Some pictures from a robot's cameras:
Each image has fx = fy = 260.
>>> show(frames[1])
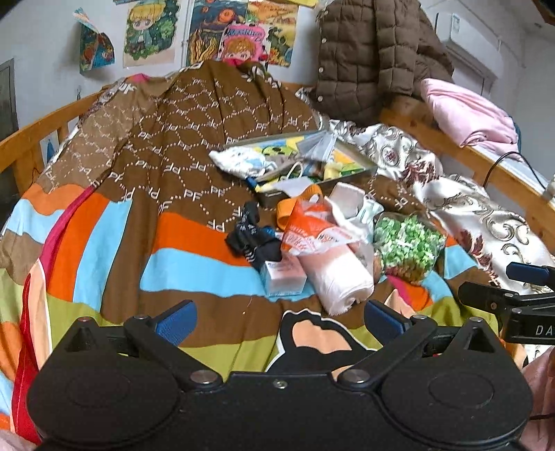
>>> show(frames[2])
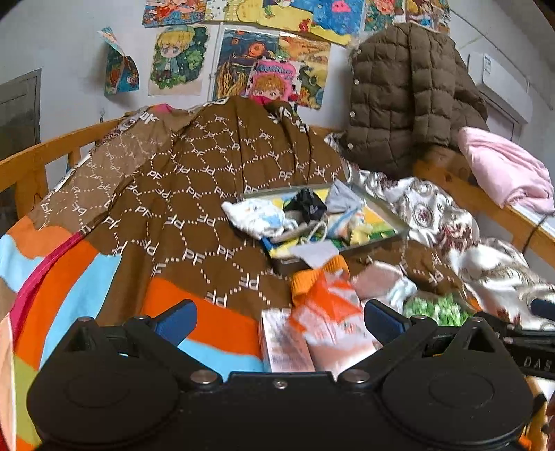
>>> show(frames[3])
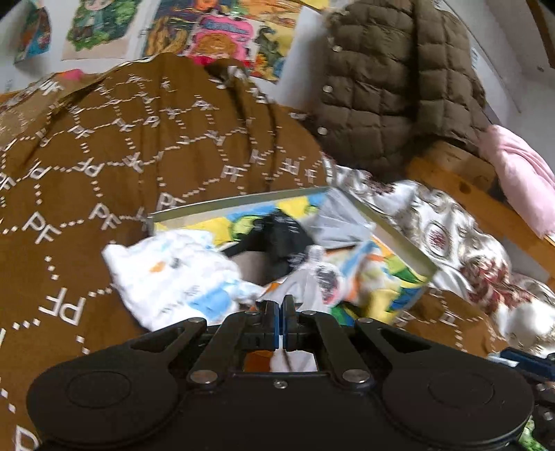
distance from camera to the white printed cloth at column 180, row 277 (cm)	20
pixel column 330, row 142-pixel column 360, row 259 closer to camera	pixel column 360, row 259
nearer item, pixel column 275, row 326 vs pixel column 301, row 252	pixel column 275, row 326
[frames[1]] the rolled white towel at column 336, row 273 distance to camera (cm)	33
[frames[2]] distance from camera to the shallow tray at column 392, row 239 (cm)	55
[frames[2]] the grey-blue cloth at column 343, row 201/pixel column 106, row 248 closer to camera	pixel column 106, row 248
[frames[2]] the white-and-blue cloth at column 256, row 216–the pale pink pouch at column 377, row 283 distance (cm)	26
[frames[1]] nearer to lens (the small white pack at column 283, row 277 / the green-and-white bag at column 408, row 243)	small white pack
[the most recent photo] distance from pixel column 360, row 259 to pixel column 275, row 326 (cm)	22
